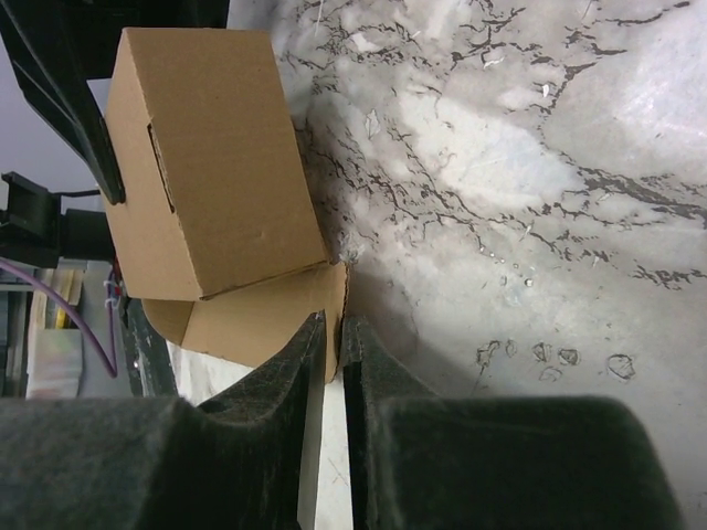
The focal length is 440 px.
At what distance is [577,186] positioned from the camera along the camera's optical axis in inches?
4.23

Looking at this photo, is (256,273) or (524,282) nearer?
(524,282)

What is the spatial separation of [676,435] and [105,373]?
70.6cm

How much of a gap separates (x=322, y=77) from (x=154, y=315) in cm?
19.5

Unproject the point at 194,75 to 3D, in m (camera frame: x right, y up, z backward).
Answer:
(-0.055, 0.065, -0.147)

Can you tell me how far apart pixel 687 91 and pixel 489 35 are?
0.059 metres

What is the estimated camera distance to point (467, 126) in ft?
0.443

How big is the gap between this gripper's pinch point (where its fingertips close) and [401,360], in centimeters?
2.7

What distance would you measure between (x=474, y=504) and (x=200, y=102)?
15.1 centimetres

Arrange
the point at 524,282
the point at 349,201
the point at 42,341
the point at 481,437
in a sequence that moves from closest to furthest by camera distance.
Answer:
the point at 481,437 → the point at 524,282 → the point at 349,201 → the point at 42,341

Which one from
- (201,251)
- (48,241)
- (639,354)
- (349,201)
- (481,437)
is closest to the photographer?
(481,437)

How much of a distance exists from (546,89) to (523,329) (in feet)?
0.211

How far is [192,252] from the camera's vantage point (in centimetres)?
14.5

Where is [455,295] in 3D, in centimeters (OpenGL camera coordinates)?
(3.1, -0.9, -13.6)

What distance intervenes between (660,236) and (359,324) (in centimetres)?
7.8

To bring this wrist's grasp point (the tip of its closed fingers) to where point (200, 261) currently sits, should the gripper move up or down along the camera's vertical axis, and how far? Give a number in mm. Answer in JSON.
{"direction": "up", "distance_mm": 20}

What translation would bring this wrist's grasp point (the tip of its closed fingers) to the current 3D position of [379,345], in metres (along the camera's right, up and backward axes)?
(0.013, -0.002, 0.038)

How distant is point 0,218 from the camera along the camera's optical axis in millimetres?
434

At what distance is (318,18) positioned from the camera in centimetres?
20.8

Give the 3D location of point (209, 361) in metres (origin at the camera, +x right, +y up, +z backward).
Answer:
(-0.101, -0.066, -0.301)

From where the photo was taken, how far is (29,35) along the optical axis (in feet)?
0.587

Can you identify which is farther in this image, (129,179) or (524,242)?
(129,179)

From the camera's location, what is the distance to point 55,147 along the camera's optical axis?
2.351 feet

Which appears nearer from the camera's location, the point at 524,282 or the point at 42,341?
the point at 524,282

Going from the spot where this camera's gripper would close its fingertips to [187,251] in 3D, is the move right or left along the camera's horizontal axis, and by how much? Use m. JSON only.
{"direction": "left", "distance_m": 0.049}

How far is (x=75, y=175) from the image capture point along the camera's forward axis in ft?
2.491

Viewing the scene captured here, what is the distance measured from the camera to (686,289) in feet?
0.291
